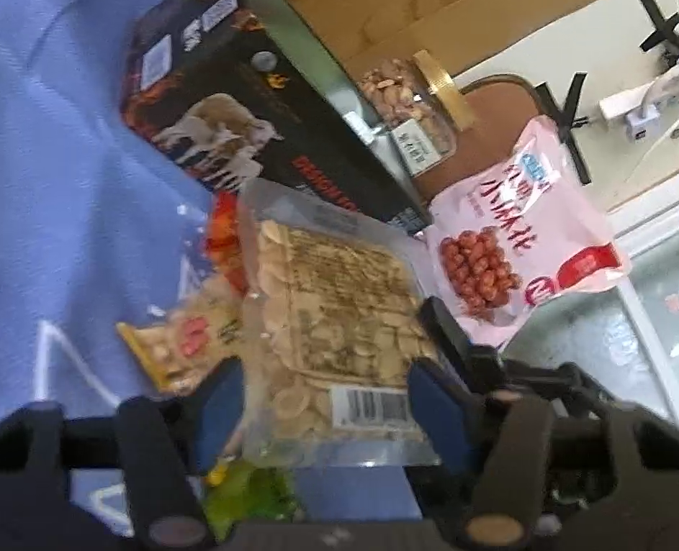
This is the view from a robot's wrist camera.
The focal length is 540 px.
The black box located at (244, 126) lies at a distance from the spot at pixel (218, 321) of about 104mm.
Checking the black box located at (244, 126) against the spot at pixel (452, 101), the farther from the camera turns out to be the spot at pixel (452, 101).
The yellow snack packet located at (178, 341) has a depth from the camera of 182mm.
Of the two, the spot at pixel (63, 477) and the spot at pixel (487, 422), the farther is the spot at pixel (487, 422).
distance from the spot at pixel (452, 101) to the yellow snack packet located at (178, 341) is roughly 359mm
